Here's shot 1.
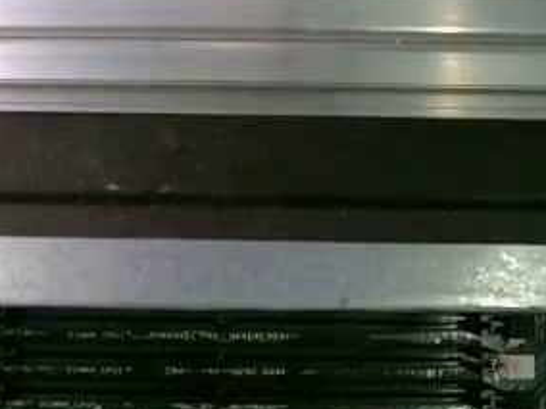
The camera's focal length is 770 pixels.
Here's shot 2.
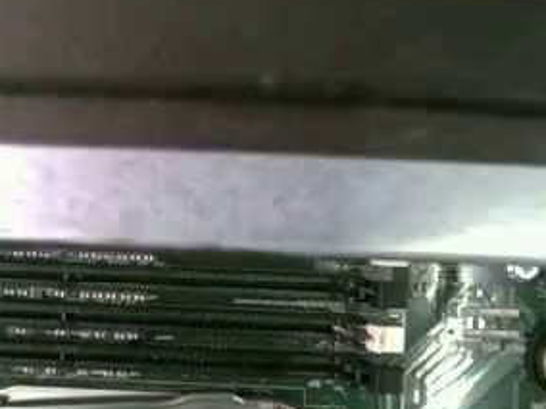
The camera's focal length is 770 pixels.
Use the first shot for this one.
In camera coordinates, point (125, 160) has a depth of 7.0 centimeters.
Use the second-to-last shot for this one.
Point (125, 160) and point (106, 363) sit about 15.5 centimeters from each other.
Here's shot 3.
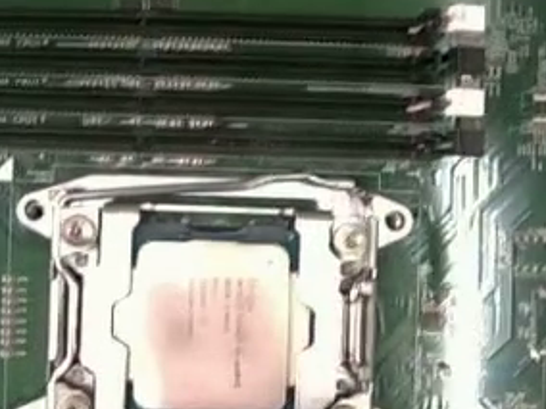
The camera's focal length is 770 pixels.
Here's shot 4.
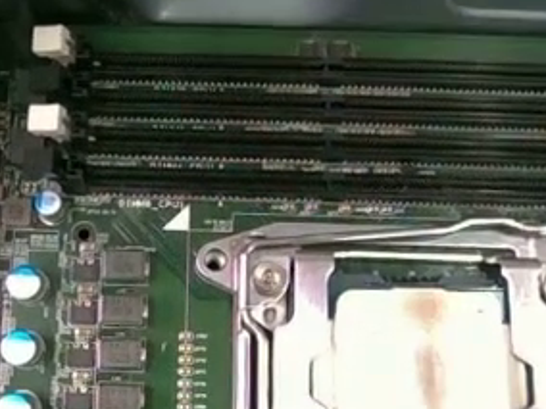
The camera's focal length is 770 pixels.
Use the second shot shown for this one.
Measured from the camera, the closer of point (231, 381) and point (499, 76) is point (499, 76).
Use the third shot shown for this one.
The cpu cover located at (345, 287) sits 19.6 centimeters from the camera.
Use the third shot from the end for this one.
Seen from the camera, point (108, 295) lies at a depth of 19.4 centimeters.
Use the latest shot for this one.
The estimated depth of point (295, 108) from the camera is 19.5 centimeters.
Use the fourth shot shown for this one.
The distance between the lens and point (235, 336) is 17.9 centimeters.
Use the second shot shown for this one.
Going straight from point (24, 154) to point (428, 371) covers 17.3 centimeters.
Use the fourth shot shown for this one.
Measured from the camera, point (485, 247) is 19.1 centimeters away.
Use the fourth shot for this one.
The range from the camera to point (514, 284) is 18.6 centimeters.
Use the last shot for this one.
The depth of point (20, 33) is 19.3 centimeters.
